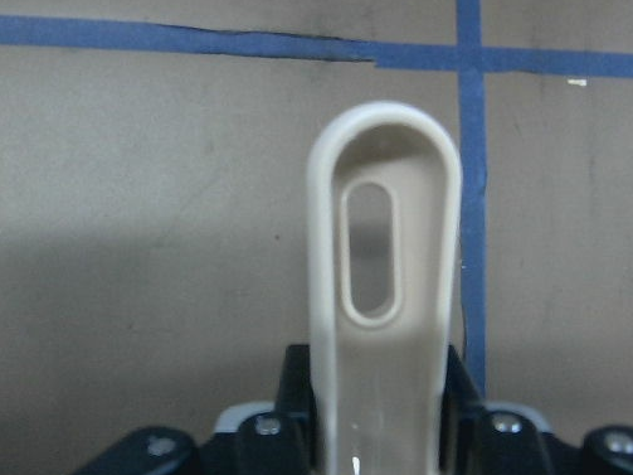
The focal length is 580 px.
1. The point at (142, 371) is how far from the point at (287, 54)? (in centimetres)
12.7 centimetres
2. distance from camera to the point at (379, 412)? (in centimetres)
15.0 centimetres
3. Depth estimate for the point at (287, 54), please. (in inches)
8.7 inches
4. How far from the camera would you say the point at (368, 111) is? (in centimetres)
12.2 centimetres
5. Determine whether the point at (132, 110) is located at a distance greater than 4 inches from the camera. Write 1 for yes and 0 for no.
1
